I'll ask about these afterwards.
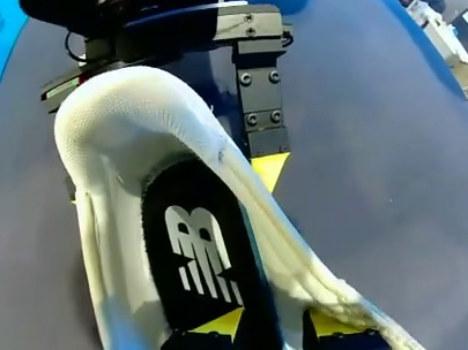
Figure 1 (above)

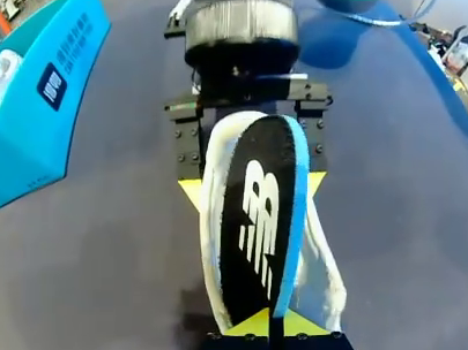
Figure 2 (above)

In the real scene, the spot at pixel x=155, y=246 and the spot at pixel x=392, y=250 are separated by 24.5 centimetres, point to point.
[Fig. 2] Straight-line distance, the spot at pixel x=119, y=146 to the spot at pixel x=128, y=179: 4.9 centimetres.
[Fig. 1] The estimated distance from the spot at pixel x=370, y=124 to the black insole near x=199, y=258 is 18.2 centimetres.
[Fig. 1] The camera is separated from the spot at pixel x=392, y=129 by 19.4 centimetres.
